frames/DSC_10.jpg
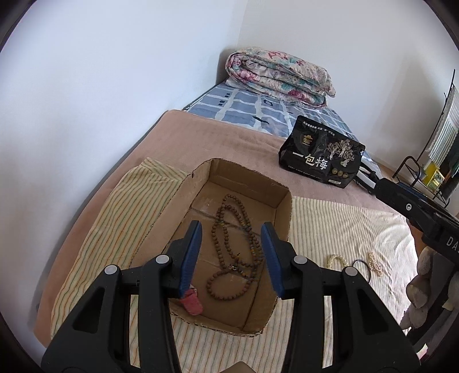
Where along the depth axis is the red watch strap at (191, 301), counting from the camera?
I'd say 15.8 centimetres.
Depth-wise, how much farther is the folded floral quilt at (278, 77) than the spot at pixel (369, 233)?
About 61.2 centimetres.
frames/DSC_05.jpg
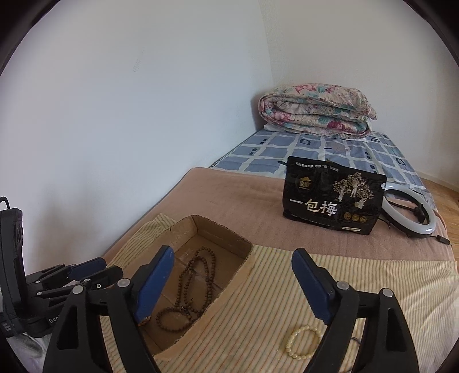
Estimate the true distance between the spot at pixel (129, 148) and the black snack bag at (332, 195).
Somewhere around 53.8 centimetres.
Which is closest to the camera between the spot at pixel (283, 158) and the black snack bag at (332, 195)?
The black snack bag at (332, 195), it seems.
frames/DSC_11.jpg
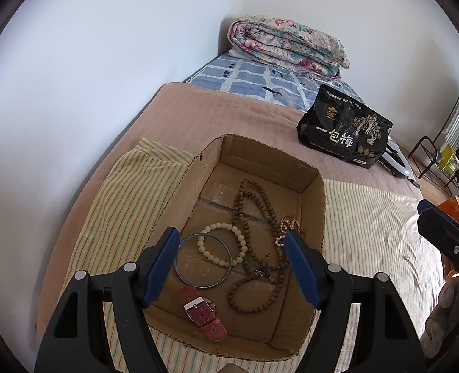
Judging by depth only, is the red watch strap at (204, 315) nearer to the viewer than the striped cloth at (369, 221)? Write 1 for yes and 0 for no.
1
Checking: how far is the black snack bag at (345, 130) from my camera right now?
Roughly 35.0 centimetres.
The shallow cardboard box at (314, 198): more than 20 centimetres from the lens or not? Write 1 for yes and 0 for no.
1
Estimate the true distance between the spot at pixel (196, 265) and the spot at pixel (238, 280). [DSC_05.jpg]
That's roughly 9.9 centimetres.
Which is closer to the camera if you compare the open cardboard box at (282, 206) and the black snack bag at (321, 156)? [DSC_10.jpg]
The open cardboard box is closer to the camera.
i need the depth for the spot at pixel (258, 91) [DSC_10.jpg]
I'd estimate 102.9 centimetres.
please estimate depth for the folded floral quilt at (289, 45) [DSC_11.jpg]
About 76.8 centimetres from the camera.
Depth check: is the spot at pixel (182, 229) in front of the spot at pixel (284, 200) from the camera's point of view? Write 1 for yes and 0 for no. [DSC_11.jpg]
1
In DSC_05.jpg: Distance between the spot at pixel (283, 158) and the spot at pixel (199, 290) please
Straight line: 60.7 centimetres.
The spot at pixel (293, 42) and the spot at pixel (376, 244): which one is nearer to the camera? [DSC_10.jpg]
I'd say the spot at pixel (376, 244).
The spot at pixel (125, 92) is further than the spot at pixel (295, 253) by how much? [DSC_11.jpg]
21.2 centimetres more distance.
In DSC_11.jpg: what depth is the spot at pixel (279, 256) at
22.5 centimetres.
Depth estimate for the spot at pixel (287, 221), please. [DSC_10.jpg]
Roughly 27.1 centimetres from the viewpoint.
